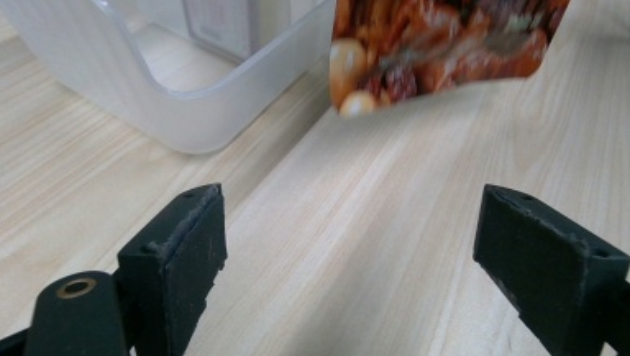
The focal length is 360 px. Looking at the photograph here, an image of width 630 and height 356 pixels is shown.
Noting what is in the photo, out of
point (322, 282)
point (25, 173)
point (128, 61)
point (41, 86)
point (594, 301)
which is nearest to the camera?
point (594, 301)

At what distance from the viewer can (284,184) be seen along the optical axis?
191mm

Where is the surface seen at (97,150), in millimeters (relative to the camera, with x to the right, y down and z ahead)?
(-117, -15, 193)

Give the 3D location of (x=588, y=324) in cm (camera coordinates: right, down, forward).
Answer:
(5.1, 2.7, 6.4)

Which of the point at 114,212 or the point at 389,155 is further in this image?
the point at 389,155

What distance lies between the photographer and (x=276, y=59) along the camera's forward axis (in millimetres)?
188

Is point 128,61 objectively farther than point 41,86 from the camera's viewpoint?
No

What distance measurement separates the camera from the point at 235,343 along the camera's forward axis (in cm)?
14.3

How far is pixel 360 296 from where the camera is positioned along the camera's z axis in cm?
15.9

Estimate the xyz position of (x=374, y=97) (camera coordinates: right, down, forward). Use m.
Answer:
(0.028, -0.037, 0.166)

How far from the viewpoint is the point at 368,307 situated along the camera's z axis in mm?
156

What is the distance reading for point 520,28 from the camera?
183 millimetres

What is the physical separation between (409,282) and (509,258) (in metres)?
0.087

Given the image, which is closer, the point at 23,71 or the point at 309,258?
the point at 309,258

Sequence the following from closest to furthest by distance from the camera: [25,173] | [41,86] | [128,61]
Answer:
[128,61] < [25,173] < [41,86]

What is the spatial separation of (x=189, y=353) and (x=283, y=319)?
39 mm

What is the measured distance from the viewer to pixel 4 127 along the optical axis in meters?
0.197

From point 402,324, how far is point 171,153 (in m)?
0.146

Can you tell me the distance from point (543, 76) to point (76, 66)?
310mm

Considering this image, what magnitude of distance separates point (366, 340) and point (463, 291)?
2.07 inches

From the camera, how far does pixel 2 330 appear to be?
13.8cm

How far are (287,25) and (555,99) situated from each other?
0.200 m

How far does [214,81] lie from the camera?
0.765 feet
